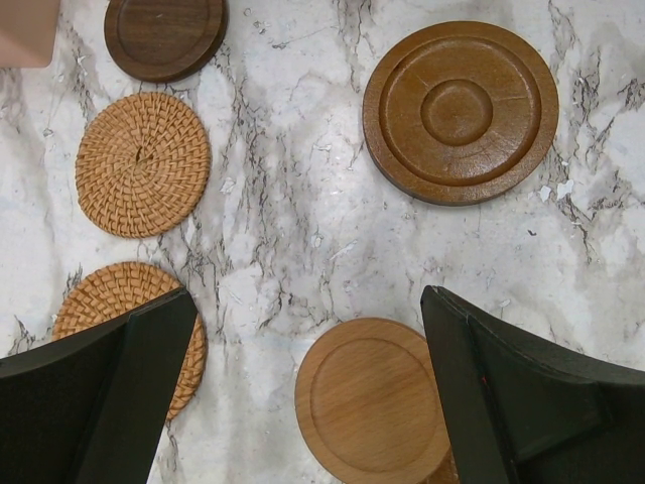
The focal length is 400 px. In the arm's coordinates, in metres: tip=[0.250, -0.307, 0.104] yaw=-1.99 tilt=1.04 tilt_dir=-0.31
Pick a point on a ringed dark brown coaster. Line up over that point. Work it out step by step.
Ringed dark brown coaster: at (460, 103)
Going straight down, the gripper lands at: (340, 301)
Error right in the image ≈ 0.074 m
Error up in the image ≈ 0.114 m
Image right, in the arm's axes = (cos(yaw), sin(yaw)) = (cos(-1.99), sin(-1.99)) = (-0.407, -0.913)
Image up, in the arm's axes = (-sin(yaw), cos(yaw)) = (0.913, -0.407)
Move = error right × image right + error up × image up = 0.074 × (-0.407, -0.913) + 0.114 × (0.913, -0.407) = (0.074, -0.114) m
Target = tip + move = (0.250, -0.307) + (0.074, -0.114) = (0.324, -0.421) m
Distance to move = √(0.074² + (-0.114)²) = 0.136 m
Already lined up (within 0.02 m)? 0.136 ≥ 0.02, so no
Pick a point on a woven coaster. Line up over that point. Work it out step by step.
Woven coaster: at (144, 151)
Going straight down, the gripper lands at: (340, 301)
Error right in the image ≈ -0.128 m
Error up in the image ≈ 0.100 m
Image right, in the arm's axes = (cos(yaw), sin(yaw)) = (cos(-1.99), sin(-1.99)) = (-0.407, -0.913)
Image up, in the arm's axes = (-sin(yaw), cos(yaw)) = (0.913, -0.407)
Move = error right × image right + error up × image up = -0.128 × (-0.407, -0.913) + 0.100 × (0.913, -0.407) = (0.143, 0.076) m
Target = tip + move = (0.250, -0.307) + (0.143, 0.076) = (0.393, -0.231) m
Distance to move = √(0.143² + 0.076²) = 0.162 m
Already lined up (within 0.02 m)? 0.162 ≥ 0.02, so no
